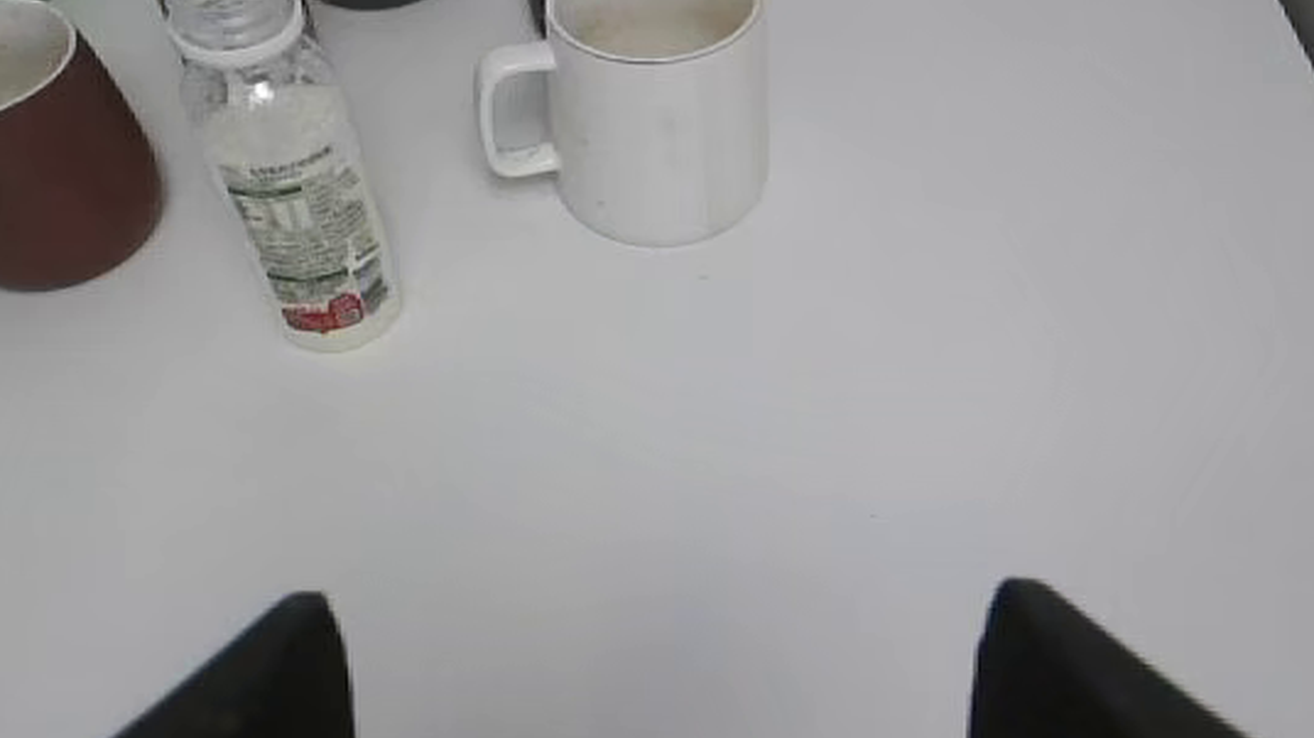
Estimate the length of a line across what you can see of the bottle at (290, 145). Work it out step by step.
True size ~ 4.5 cm
Edges: (216, 175), (350, 121)
Apparent size = sqrt((350 - 216)**2 + (175 - 121)**2) = 144 px
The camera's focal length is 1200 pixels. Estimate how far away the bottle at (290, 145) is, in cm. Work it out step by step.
Distance from the camera = focal length * true size / apparent size = 1200 * 4.5 / 144 = 37.5 cm
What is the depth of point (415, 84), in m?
0.549
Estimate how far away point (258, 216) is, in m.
0.396
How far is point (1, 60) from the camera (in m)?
0.472
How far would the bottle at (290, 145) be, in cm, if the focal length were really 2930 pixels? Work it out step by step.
Distance from the camera = focal length * true size / apparent size = 2930 * 4.5 / 144 = 91.6 cm
